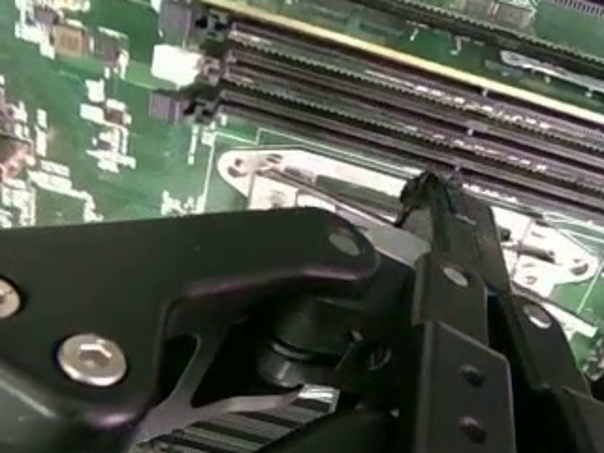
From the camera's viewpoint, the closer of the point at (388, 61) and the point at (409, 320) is the point at (409, 320).
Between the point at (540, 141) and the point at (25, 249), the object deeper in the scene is the point at (540, 141).
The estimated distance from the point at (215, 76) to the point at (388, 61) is four centimetres.
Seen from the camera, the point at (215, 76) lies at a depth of seventeen centimetres.
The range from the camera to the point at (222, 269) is ten centimetres.
